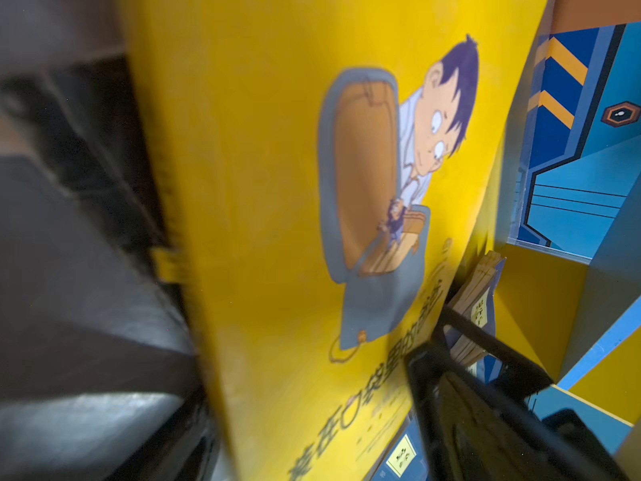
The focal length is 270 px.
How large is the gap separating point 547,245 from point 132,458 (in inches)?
38.27

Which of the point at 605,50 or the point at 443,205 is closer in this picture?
the point at 443,205

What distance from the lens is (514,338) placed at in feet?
1.370

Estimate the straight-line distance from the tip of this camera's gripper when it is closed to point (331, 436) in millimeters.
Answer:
43

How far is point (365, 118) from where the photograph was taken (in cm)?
7.1

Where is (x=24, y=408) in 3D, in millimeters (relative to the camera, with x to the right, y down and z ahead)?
(-64, 34, 62)

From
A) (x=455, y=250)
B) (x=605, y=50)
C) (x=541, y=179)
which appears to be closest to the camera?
(x=455, y=250)

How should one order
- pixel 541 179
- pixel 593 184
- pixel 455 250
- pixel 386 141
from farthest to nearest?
pixel 541 179 > pixel 593 184 > pixel 455 250 > pixel 386 141

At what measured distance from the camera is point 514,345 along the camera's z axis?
0.413m

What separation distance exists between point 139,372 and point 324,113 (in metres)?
0.082

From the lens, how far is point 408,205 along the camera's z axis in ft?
0.332

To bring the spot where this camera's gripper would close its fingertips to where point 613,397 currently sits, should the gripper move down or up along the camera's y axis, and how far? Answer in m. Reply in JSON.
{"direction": "down", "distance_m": 0.144}

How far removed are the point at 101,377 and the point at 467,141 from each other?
14.8cm

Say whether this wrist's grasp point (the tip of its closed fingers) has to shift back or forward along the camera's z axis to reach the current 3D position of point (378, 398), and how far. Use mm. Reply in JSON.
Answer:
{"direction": "forward", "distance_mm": 50}

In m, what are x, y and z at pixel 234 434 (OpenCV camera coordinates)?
(-0.025, 0.053, 0.081)

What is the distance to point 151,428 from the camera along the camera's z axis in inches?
3.36

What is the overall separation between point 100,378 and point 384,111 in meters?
0.100

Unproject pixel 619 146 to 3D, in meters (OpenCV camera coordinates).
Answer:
(0.524, -0.153, 0.443)

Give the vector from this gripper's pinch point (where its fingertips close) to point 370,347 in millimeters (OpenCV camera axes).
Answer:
(18, -6, 23)

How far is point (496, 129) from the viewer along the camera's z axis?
134 mm

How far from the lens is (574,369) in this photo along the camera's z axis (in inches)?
11.99

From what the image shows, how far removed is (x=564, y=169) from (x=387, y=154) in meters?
0.674

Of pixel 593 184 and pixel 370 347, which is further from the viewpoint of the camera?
pixel 593 184

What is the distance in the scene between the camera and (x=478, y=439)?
0.235 ft

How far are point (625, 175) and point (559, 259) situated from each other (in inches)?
8.47

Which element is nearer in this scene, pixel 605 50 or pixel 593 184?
pixel 605 50

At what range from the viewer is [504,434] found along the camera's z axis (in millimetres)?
65
